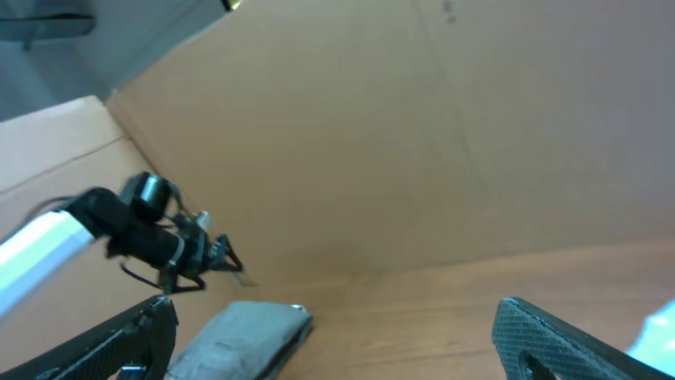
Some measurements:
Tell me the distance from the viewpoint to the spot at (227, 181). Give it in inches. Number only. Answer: 40.0
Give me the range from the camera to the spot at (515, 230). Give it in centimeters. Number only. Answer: 76.4
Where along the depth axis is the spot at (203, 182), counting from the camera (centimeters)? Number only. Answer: 105.4
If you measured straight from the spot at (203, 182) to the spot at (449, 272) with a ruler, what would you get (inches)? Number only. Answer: 29.7
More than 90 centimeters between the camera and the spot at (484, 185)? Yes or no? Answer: No.
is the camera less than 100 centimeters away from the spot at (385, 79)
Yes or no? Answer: Yes.
